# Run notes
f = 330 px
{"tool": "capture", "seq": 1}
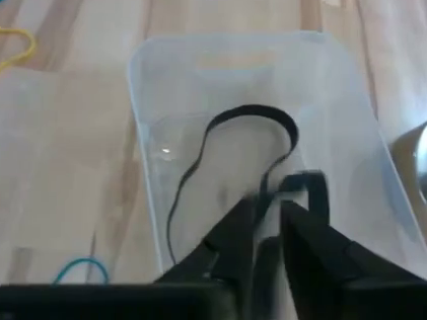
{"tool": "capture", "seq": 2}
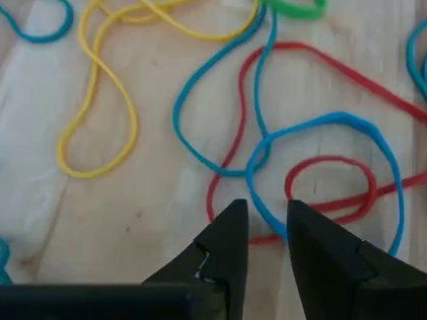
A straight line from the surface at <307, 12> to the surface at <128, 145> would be 0.095 meters long.
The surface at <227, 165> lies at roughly 0.128 meters from the camera.
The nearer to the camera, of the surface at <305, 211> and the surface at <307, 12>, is the surface at <305, 211>.
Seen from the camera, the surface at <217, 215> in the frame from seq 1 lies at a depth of 0.237 meters.
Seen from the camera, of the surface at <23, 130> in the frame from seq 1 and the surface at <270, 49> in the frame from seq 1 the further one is the surface at <270, 49> in the frame from seq 1.
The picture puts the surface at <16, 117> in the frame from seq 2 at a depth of 0.148 meters.
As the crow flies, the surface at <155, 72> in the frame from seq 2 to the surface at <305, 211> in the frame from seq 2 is 0.089 meters.
